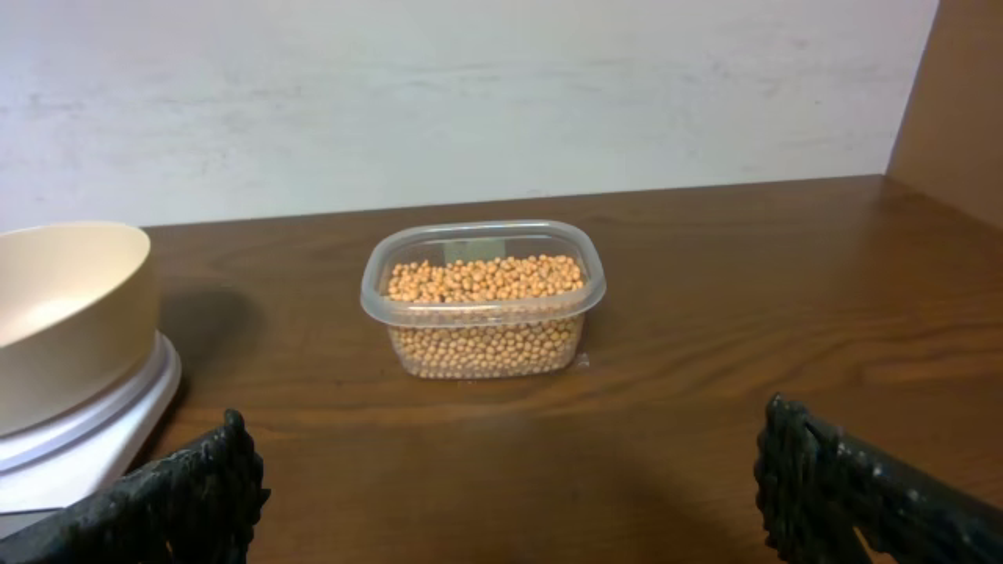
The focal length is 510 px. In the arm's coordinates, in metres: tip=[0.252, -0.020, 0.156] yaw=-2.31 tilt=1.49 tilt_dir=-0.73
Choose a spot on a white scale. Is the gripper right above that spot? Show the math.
White scale: pixel (65, 456)
Spot straight below the gripper: below the image
Error right in the image ≈ -0.250 m
Error up in the image ≈ 0.129 m
Image right, in the arm's axes = (cos(yaw), sin(yaw)) = (cos(-2.31), sin(-2.31)) = (-0.674, -0.739)
Image up, in the arm's axes = (-sin(yaw), cos(yaw)) = (0.739, -0.674)
Move = error right × image right + error up × image up = -0.250 × (-0.674, -0.739) + 0.129 × (0.739, -0.674) = (0.264, 0.098) m
Goal = tip + move = (0.252, -0.020) + (0.264, 0.098) = (0.516, 0.078) m
Length of the move = √(0.264² + 0.098²) = 0.282 m
Lined up (within 0.02 m)? 0.282 ≥ 0.02, so no
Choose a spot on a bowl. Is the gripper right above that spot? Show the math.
Bowl: pixel (79, 282)
Spot straight below the gripper: below the image
Error right in the image ≈ -0.305 m
Error up in the image ≈ 0.242 m
Image right, in the arm's axes = (cos(yaw), sin(yaw)) = (cos(-2.31), sin(-2.31)) = (-0.674, -0.739)
Image up, in the arm's axes = (-sin(yaw), cos(yaw)) = (0.739, -0.674)
Move = error right × image right + error up × image up = -0.305 × (-0.674, -0.739) + 0.242 × (0.739, -0.674) = (0.384, 0.062) m
Goal = tip + move = (0.252, -0.020) + (0.384, 0.062) = (0.636, 0.042) m
Length of the move = √(0.384² + 0.062²) = 0.389 m
Lined up (within 0.02 m)? 0.389 ≥ 0.02, so no
